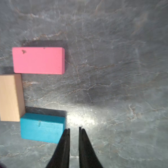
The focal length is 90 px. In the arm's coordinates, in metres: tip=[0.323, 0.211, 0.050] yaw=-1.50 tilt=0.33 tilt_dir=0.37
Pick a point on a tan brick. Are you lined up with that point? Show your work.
Tan brick: at (8, 97)
Spot straight below the gripper: (76, 116)
Offset right in the image ≈ -0.087 m
Offset up in the image ≈ 0.026 m
Image right, in the arm's axes = (cos(yaw), sin(yaw)) = (cos(-1.50), sin(-1.50)) = (0.071, -0.997)
Image up, in the arm's axes = (-sin(yaw), cos(yaw)) = (0.997, 0.071)
Move = offset right × image right + offset up × image up = -0.087 × (0.071, -0.997) + 0.026 × (0.997, 0.071) = (0.020, 0.089) m
Goal = tip + move = (0.323, 0.211) + (0.020, 0.089) = (0.343, 0.300) m
Distance to move = √(0.020² + 0.089²) = 0.091 m
Lined up (within 0.02 m)? 0.091 ≥ 0.02, so no
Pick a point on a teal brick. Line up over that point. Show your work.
Teal brick: at (42, 127)
Spot straight below the gripper: (76, 116)
Offset right in the image ≈ -0.044 m
Offset up in the image ≈ -0.011 m
Image right, in the arm's axes = (cos(yaw), sin(yaw)) = (cos(-1.50), sin(-1.50)) = (0.071, -0.997)
Image up, in the arm's axes = (-sin(yaw), cos(yaw)) = (0.997, 0.071)
Move = offset right × image right + offset up × image up = -0.044 × (0.071, -0.997) + (-0.011) × (0.997, 0.071) = (-0.014, 0.043) m
Goal = tip + move = (0.323, 0.211) + (-0.014, 0.043) = (0.309, 0.254) m
Distance to move = √((-0.014)² + 0.043²) = 0.045 m
Lined up before moving (within 0.02 m)? 0.045 ≥ 0.02, so no
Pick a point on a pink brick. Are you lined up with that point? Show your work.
Pink brick: at (38, 60)
Spot straight below the gripper: (76, 116)
Offset right in the image ≈ -0.043 m
Offset up in the image ≈ 0.070 m
Image right, in the arm's axes = (cos(yaw), sin(yaw)) = (cos(-1.50), sin(-1.50)) = (0.071, -0.997)
Image up, in the arm's axes = (-sin(yaw), cos(yaw)) = (0.997, 0.071)
Move = offset right × image right + offset up × image up = -0.043 × (0.071, -0.997) + 0.070 × (0.997, 0.071) = (0.067, 0.048) m
Goal = tip + move = (0.323, 0.211) + (0.067, 0.048) = (0.390, 0.259) m
Distance to move = √(0.067² + 0.048²) = 0.082 m
Lined up (within 0.02 m)? 0.082 ≥ 0.02, so no
